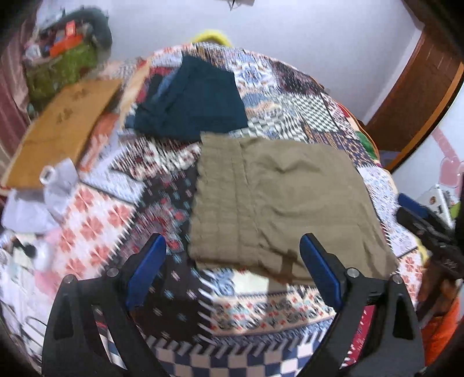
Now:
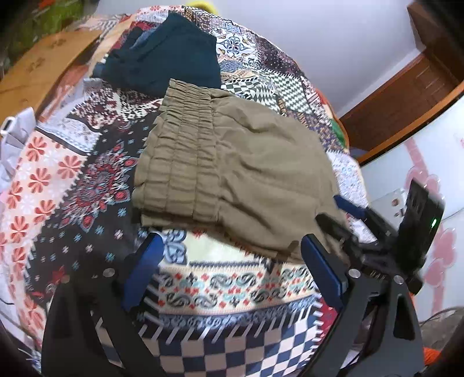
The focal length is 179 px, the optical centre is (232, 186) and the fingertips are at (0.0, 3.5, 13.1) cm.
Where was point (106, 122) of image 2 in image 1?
[149, 175]
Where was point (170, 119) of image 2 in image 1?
[210, 182]
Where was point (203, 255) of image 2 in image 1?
[247, 288]
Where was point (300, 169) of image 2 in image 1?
[330, 198]
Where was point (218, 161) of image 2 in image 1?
[255, 214]
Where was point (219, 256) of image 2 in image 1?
[260, 288]
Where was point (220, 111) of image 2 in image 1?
[251, 161]
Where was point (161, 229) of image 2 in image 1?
[212, 270]
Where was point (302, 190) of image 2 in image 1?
[334, 220]
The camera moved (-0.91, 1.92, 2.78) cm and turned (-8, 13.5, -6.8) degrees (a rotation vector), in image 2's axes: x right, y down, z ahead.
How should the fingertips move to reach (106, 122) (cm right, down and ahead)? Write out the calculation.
In image 1: (149, 175)
Lens distortion: too large to triangulate
Depth ~ 21.2 cm
Right of the camera ~ -19.5 cm
Down from the camera ~ -9.9 cm
Offset = (right, down, depth) - fingertips = (-19.5, -9.9, 21.2) - (0.0, 3.5, 13.1) = (-19.5, -13.4, 8.1) cm
If I closed now, would that point be between the fingertips? no
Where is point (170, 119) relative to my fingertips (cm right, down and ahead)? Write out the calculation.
In image 1: (210, 182)
Lens distortion: too large to triangulate
Depth ~ 12.7 cm
Right of the camera ~ -4.9 cm
Down from the camera ~ -5.3 cm
Offset = (right, down, depth) - fingertips = (-4.9, -5.3, 12.7) - (0.0, 3.5, 13.1) = (-4.9, -8.8, -0.4) cm
If I closed now, would that point be between the fingertips? no
